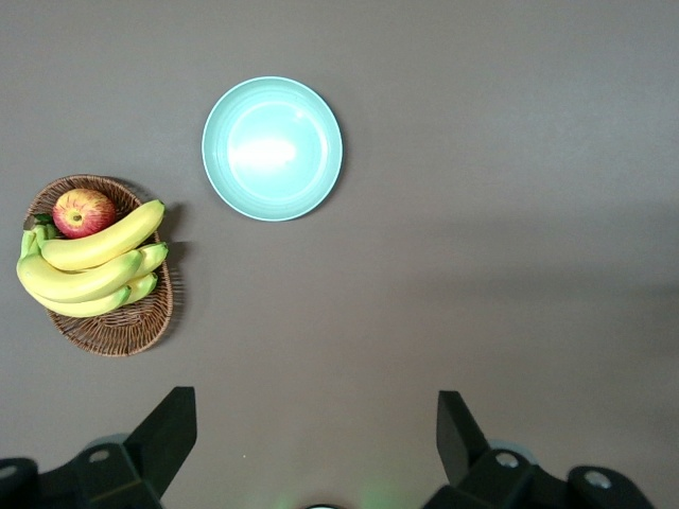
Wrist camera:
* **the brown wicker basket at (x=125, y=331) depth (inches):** 25.6
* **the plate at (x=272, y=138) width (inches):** 7.8
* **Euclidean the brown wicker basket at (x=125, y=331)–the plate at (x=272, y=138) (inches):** 15.0
